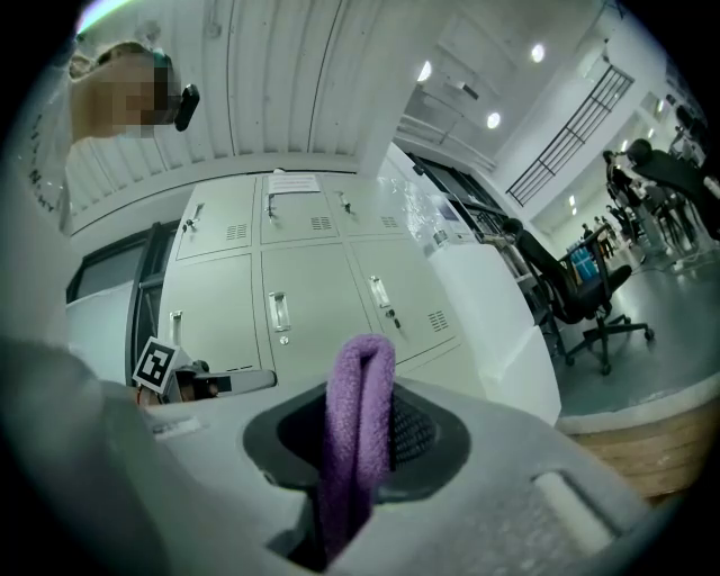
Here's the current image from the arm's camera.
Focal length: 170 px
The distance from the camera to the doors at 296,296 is 0.447 metres.
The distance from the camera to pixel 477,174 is 3.838 metres.
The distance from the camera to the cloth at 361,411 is 0.069 metres.
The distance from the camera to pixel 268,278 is 0.446 metres.
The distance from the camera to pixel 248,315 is 0.387 metres.
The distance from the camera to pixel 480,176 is 3.770 metres.
